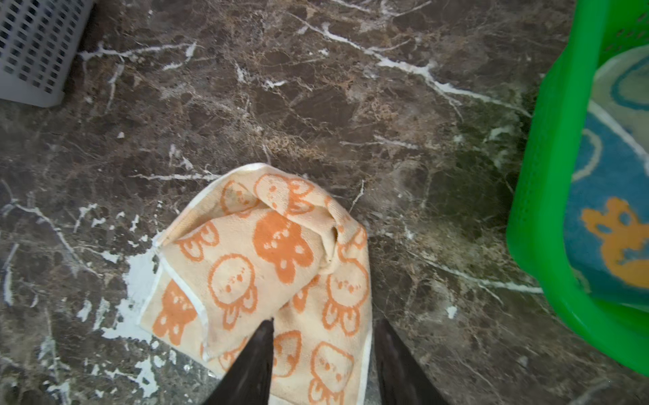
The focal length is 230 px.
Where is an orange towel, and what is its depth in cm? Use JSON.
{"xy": [262, 250], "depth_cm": 22.3}
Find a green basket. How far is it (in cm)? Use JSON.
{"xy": [535, 224], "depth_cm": 13.1}
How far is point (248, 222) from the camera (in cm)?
22.5
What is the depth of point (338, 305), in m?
0.22
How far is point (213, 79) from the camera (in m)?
0.29
